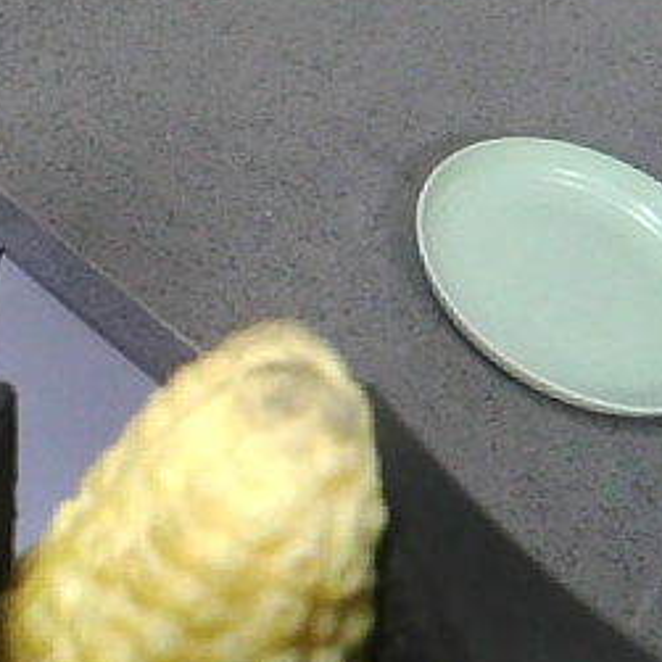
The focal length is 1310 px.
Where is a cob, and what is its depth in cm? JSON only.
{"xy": [178, 644], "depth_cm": 8.2}
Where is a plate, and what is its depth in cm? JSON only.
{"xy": [581, 275], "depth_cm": 75.9}
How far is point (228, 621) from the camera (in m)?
0.084
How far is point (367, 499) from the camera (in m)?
0.099
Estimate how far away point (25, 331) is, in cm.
78.2
